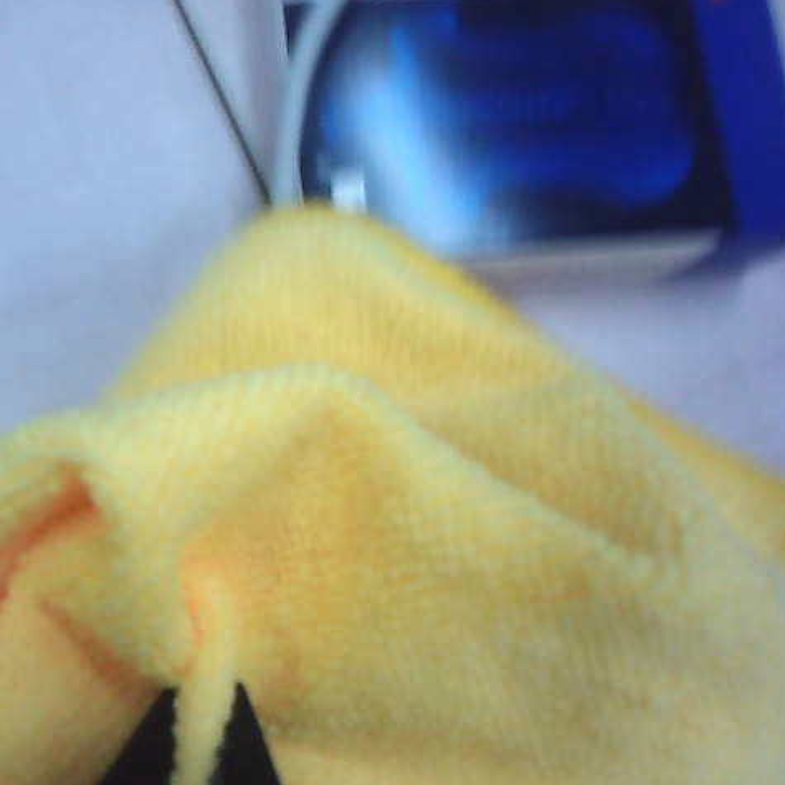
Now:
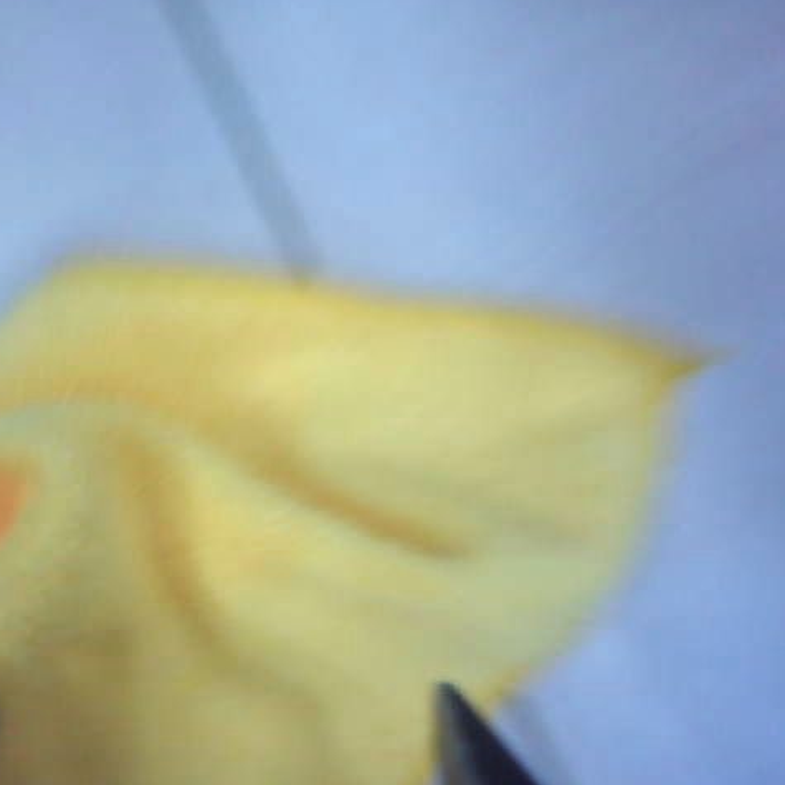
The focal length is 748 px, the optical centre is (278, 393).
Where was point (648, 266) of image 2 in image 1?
out of view
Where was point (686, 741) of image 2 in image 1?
out of view
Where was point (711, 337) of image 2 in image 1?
out of view
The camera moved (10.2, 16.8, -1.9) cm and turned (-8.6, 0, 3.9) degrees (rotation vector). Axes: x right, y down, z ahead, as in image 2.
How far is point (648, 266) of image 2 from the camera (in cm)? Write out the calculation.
Match in image 1: out of view, so can't triangulate
Depth by eye ≈ 17.0 cm
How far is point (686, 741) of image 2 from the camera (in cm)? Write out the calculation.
Match in image 1: out of view, so can't triangulate
Depth by eye ≈ 17.3 cm
